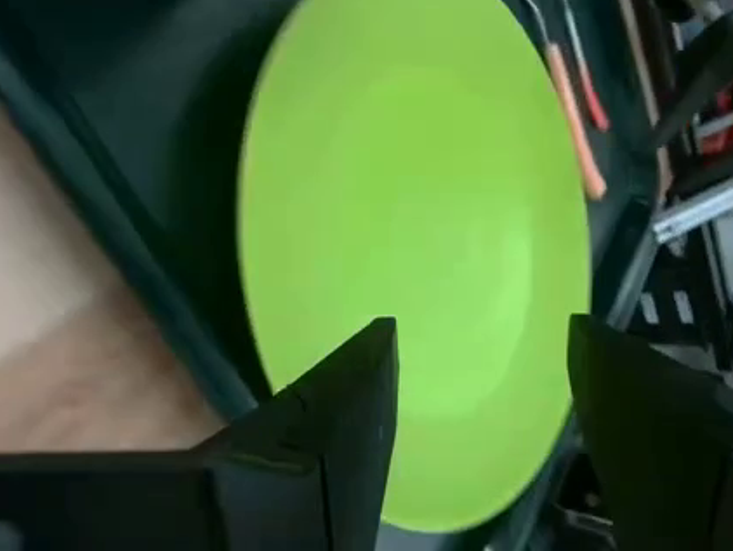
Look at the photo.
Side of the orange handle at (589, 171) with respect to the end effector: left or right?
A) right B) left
A
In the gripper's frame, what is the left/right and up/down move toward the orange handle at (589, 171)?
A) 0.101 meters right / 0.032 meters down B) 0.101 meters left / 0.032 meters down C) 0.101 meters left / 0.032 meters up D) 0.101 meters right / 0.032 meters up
A
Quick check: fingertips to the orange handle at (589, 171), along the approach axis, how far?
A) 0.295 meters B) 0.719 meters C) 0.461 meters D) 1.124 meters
A
